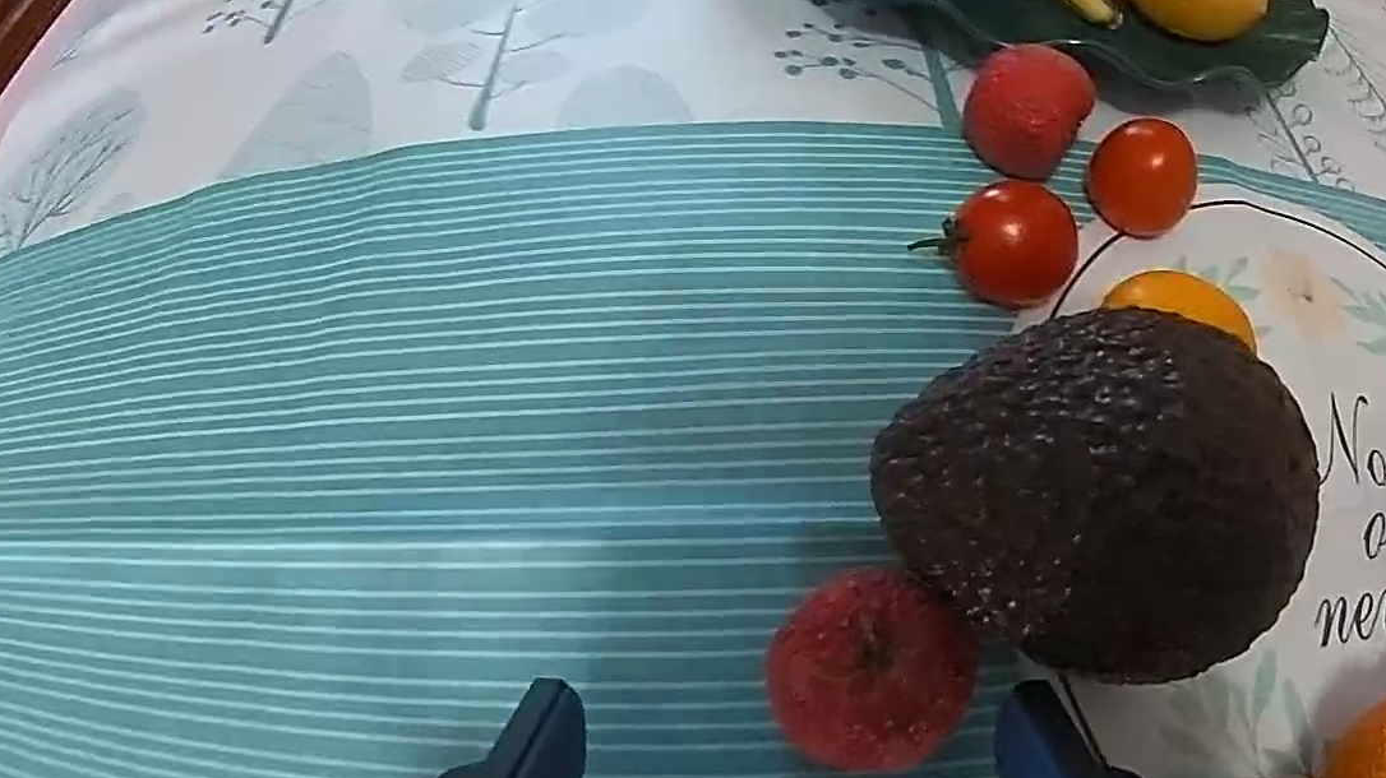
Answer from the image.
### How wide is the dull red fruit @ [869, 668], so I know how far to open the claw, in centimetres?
3 centimetres

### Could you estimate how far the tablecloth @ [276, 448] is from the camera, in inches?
6 inches

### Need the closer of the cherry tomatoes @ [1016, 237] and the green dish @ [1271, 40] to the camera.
the cherry tomatoes

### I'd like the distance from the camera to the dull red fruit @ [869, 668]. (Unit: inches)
4 inches

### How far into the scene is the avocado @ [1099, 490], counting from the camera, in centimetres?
10 centimetres

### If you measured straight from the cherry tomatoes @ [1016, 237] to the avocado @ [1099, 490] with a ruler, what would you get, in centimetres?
7 centimetres

